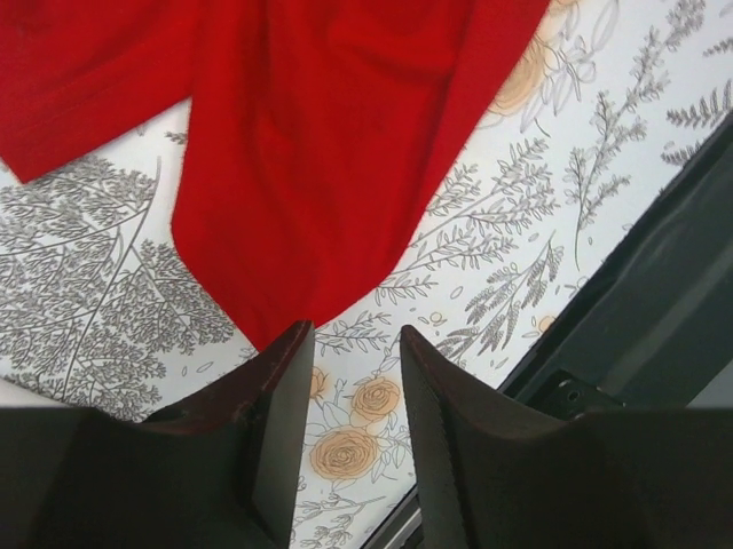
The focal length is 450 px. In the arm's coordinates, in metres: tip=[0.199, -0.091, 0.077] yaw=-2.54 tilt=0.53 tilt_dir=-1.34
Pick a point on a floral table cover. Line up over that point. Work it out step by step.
Floral table cover: pixel (616, 90)
Where the gripper would land: (326, 266)
Gap right in the picture ≈ 0.135 m
Gap up in the picture ≈ 0.076 m
Picture right, in the arm's axes = (cos(yaw), sin(yaw)) = (cos(-2.54), sin(-2.54)) = (-0.824, -0.566)
Picture up, in the arm's axes = (-sin(yaw), cos(yaw)) = (0.566, -0.824)
Move = gap right × picture right + gap up × picture up = 0.135 × (-0.824, -0.566) + 0.076 × (0.566, -0.824) = (-0.068, -0.139) m
New position = tip + move = (0.199, -0.091) + (-0.068, -0.139) = (0.131, -0.230) m
Distance to move = √((-0.068)² + (-0.139)²) = 0.155 m
Lined up to begin with (within 0.02 m)? 0.155 ≥ 0.02, so no
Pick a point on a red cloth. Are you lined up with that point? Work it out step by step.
Red cloth: pixel (337, 108)
Where the gripper would land: (326, 266)
Gap right in the picture ≈ 0.005 m
Gap up in the picture ≈ 0.068 m
Picture right, in the arm's axes = (cos(yaw), sin(yaw)) = (cos(-2.54), sin(-2.54)) = (-0.824, -0.566)
Picture up, in the arm's axes = (-sin(yaw), cos(yaw)) = (0.566, -0.824)
Move = gap right × picture right + gap up × picture up = 0.005 × (-0.824, -0.566) + 0.068 × (0.566, -0.824) = (0.034, -0.059) m
New position = tip + move = (0.199, -0.091) + (0.034, -0.059) = (0.233, -0.150) m
Distance to move = √(0.034² + (-0.059)²) = 0.068 m
Lined up (within 0.02 m)? 0.068 ≥ 0.02, so no
